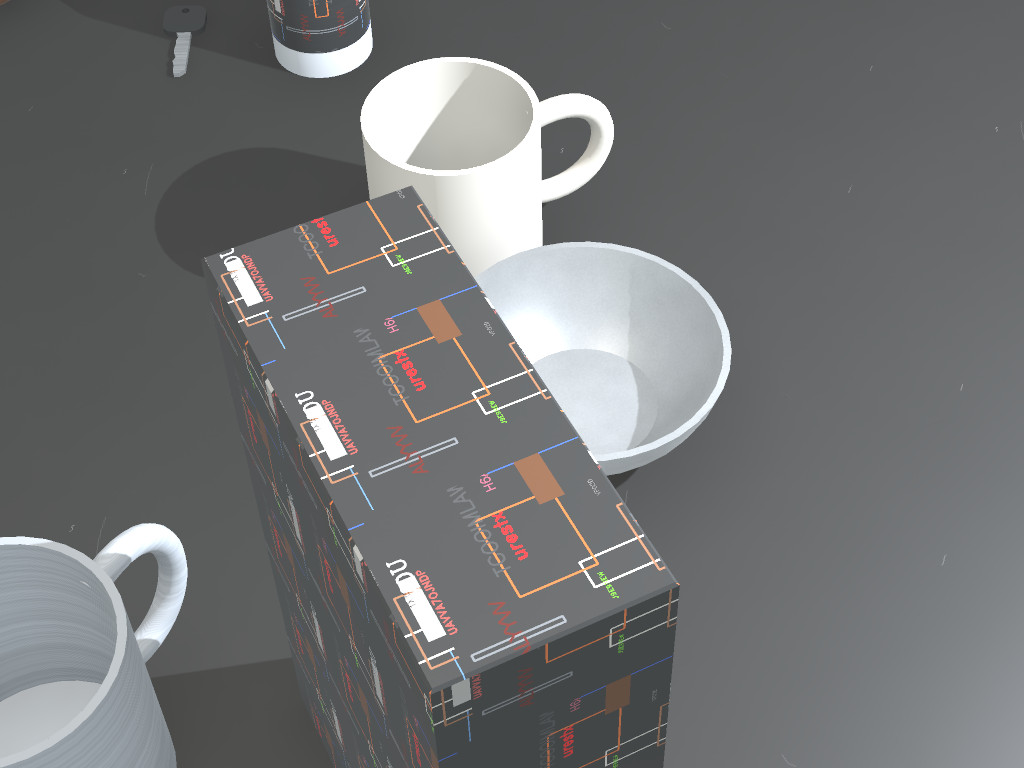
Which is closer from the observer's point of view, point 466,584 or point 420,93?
point 466,584

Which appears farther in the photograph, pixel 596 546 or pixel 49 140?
pixel 49 140

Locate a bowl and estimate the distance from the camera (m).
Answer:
(615, 343), 0.709 m

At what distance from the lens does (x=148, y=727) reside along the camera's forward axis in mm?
553

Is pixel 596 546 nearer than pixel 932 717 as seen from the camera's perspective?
Yes

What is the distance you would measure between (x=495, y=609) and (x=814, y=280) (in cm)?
40.4

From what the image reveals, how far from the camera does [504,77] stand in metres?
0.717

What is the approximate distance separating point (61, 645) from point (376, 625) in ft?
0.799

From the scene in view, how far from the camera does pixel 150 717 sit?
0.555 m

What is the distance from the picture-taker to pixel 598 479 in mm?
392

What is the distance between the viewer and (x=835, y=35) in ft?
2.780

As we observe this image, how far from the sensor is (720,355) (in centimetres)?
66.4

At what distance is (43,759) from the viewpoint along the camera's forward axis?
50.4 cm

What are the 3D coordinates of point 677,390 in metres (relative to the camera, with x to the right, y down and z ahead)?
(0.066, 0.003, 0.687)

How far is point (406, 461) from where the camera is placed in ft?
1.300

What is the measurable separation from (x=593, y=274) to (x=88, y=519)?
0.225 metres

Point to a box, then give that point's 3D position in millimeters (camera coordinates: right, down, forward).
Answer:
[434, 511], at (-18, 29, 387)

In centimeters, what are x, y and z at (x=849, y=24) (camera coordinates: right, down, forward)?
(16.8, -17.9, 85.3)

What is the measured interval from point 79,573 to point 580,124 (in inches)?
14.15
